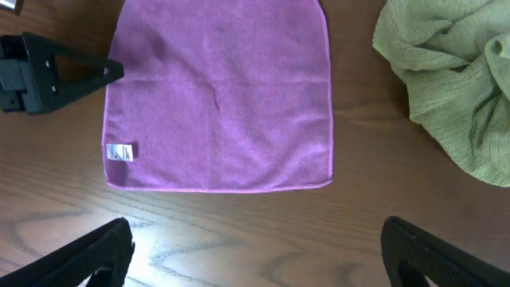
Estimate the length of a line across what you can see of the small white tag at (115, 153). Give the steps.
Actual size ≈ 3.2 cm
Edges: (107, 153), (131, 153)
Size in the image = 131 − 107 = 24 px
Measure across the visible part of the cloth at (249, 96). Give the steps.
Actual size ≈ 29.5 cm
Edges: (107, 96), (330, 96)
Size in the image = 330 − 107 = 223 px
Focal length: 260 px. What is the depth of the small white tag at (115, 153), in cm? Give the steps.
Depth = focal length × actual size / size in the image = 260 × 3.2 / 24 = 34.7 cm
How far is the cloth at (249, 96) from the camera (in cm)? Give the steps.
Depth = focal length × actual size / size in the image = 260 × 29.5 / 223 = 34.4 cm
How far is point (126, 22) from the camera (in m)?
0.35
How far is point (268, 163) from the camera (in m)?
0.34
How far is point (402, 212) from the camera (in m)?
0.34
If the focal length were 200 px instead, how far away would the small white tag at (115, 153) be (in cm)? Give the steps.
Depth = focal length × actual size / size in the image = 200 × 3.2 / 24 = 26.7 cm
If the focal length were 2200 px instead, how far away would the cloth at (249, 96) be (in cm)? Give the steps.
Depth = focal length × actual size / size in the image = 2200 × 29.5 / 223 = 291.0 cm
